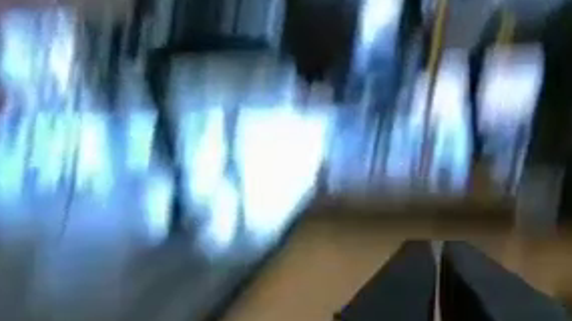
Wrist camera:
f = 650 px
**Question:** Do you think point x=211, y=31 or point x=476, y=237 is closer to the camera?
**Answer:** Point x=476, y=237.

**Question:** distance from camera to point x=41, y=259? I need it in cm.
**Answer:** ~242.9 centimetres.

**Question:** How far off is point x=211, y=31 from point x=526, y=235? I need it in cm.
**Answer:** ~181.3 centimetres.

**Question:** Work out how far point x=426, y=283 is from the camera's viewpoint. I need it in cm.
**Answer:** ~8.5 centimetres.

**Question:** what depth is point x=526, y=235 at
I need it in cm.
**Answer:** ~64.2 centimetres.

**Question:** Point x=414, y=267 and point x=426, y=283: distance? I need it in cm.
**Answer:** ~0.6 centimetres.

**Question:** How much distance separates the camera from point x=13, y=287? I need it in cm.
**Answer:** ~228.8 centimetres.

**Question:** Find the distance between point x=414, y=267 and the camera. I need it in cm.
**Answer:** ~9.1 centimetres.

